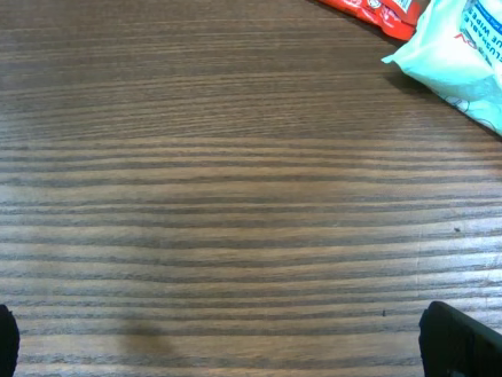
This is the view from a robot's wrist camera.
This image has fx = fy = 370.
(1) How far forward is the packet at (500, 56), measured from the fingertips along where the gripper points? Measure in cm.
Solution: 12.8 cm
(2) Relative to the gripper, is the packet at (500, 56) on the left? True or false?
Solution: false
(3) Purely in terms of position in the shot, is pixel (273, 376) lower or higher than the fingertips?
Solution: lower
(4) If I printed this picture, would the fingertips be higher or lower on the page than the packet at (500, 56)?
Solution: lower
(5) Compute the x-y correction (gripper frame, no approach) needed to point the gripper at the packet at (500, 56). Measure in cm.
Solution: 13.8 cm to the right, then 5.2 cm up
